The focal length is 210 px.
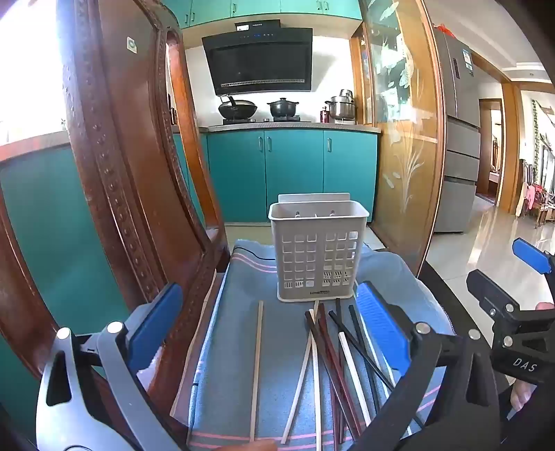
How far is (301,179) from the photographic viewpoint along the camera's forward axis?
5.046 ft

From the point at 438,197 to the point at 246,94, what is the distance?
1.762 metres

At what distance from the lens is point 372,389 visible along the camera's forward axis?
0.177m

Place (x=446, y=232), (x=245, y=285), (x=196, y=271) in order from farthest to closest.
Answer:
1. (x=446, y=232)
2. (x=245, y=285)
3. (x=196, y=271)

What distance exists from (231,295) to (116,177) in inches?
10.31

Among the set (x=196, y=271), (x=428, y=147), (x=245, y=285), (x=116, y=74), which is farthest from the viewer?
(x=428, y=147)

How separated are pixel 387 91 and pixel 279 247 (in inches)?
59.76

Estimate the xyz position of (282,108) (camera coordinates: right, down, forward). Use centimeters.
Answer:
(11.2, -92.7, 153.9)

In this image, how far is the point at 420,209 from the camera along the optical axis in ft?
3.049

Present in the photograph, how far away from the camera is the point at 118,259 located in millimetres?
150

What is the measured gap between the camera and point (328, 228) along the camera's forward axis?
29.3 cm

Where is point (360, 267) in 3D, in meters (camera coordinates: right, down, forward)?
(0.188, 0.089, 0.403)

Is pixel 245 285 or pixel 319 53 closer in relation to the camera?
pixel 245 285

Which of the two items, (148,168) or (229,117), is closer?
(148,168)

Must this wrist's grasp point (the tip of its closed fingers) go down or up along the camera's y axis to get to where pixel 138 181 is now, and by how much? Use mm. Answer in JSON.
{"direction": "up", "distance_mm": 77}

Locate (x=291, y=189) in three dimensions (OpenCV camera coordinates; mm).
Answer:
(168, -258, 1575)

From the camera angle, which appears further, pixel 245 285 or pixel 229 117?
pixel 229 117

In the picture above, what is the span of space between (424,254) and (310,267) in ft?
3.068

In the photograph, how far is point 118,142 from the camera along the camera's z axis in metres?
0.153

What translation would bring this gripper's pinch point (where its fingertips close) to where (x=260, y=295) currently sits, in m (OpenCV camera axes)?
(-0.014, 0.092, 0.237)

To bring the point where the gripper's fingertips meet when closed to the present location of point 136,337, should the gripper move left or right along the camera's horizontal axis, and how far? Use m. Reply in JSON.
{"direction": "left", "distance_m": 0.049}

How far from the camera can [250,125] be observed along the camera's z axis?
4.572 ft

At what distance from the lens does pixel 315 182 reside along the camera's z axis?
153.9cm

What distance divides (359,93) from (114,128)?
2.133 meters

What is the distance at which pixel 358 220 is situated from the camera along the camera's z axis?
28.5cm

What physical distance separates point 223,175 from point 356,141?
3.362 feet

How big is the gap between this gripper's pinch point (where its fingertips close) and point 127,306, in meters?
0.137
